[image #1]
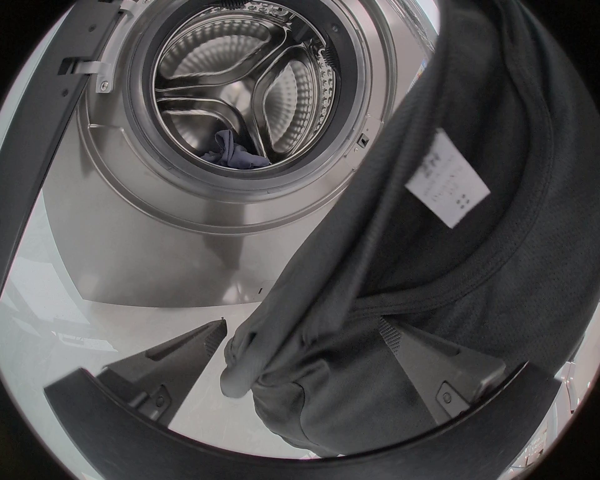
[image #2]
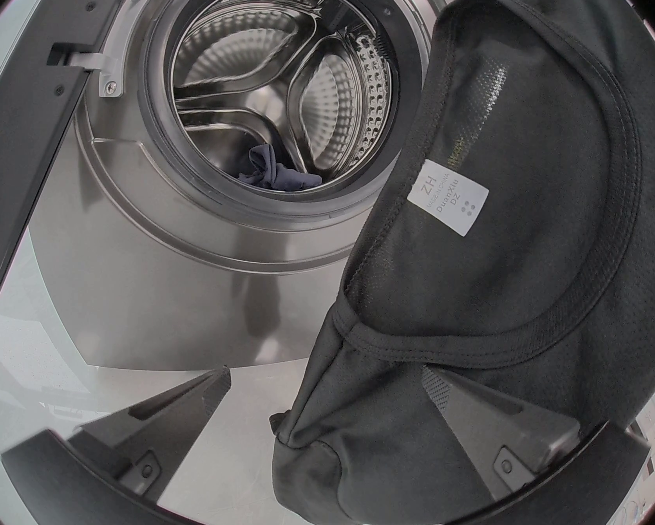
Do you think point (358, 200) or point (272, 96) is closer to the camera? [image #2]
Point (358, 200).

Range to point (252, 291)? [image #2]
10.1 in.

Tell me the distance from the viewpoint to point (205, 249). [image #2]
8.1 in.

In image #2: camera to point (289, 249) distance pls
10.1 in.

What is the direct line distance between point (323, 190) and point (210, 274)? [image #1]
10.5 in.

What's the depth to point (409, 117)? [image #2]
8.9 in.

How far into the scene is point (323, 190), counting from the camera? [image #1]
11.4 in.

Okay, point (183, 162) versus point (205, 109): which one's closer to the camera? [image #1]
Point (183, 162).

